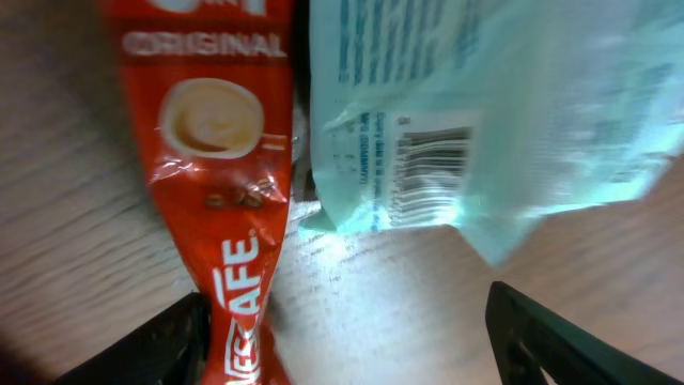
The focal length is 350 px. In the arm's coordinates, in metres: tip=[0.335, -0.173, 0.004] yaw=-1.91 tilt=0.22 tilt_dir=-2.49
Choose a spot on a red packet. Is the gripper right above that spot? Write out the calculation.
Red packet: pixel (203, 48)
Where the gripper would land: (328, 274)
Offset right in the image ≈ -0.022 m
Offset up in the image ≈ 0.070 m
Image right, in the arm's axes = (cos(yaw), sin(yaw)) = (cos(-1.91), sin(-1.91)) = (-0.333, -0.943)
Image up, in the arm's axes = (-sin(yaw), cos(yaw)) = (0.943, -0.333)
Move = offset right × image right + offset up × image up = -0.022 × (-0.333, -0.943) + 0.070 × (0.943, -0.333) = (0.073, -0.003) m
New position = tip + move = (0.335, -0.173) + (0.073, -0.003) = (0.408, -0.176) m
Length of the move = √(0.073² + (-0.003)²) = 0.073 m
Lined up (within 0.02 m)? 0.073 ≥ 0.02, so no
